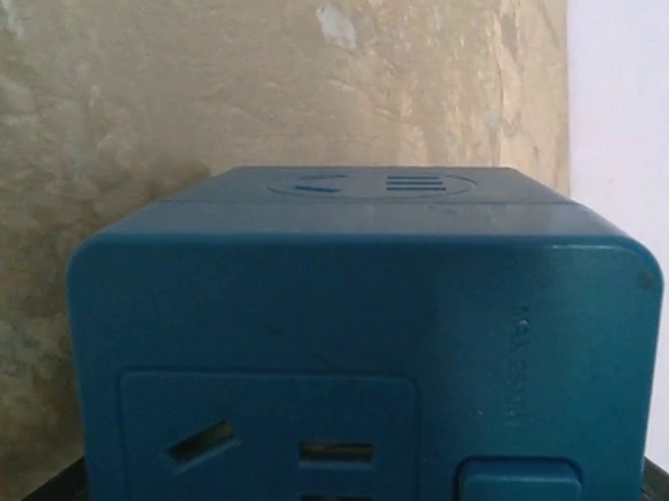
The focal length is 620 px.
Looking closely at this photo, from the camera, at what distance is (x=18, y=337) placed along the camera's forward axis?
0.089 m

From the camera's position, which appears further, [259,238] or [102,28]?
[102,28]

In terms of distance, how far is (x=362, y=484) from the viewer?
0.221 feet

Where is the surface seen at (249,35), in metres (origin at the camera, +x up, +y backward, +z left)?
(0.042, -0.119, 0.016)

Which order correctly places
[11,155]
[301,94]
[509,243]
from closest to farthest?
[509,243] → [11,155] → [301,94]

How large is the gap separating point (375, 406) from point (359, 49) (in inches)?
4.22

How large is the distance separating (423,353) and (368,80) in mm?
106

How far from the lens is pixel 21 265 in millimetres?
88

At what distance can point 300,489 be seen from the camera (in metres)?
0.068

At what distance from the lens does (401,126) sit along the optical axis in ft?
0.561

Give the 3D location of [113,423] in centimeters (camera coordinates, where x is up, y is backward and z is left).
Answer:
(-1.9, -6.9, 2.4)

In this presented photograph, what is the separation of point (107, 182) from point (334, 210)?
43 millimetres

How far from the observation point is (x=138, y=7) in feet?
0.322

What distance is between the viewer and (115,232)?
65 mm

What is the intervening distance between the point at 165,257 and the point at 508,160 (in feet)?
0.672

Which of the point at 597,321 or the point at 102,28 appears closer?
the point at 597,321

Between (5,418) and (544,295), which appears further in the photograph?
(5,418)

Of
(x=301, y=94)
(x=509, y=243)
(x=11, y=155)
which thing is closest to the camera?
(x=509, y=243)

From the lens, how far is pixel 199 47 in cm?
10.9

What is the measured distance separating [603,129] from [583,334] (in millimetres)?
280

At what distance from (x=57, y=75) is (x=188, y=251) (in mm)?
43

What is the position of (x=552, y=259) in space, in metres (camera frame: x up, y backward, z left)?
(-0.001, -0.061, -0.022)

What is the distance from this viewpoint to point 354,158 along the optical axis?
15.4cm
